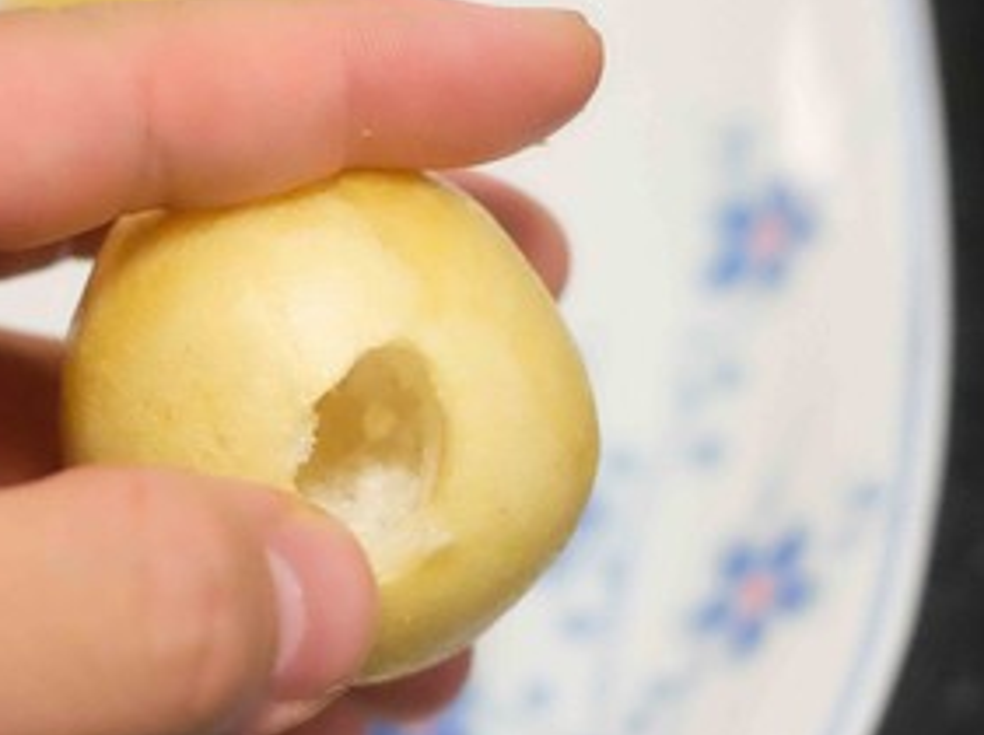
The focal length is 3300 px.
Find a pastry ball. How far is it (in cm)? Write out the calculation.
Position in the image: (351, 383)
Edges: (106, 250), (583, 509)
Size in the image = sqrt((583 - 106)^2 + (509 - 250)^2) = 543 px
True size: about 4.5 cm
Distance = focal length * true size / size in the image = 3300 * 4.5 / 543 = 27.3 cm
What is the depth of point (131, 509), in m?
0.24
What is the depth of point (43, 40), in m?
0.27
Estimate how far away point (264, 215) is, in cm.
27.8
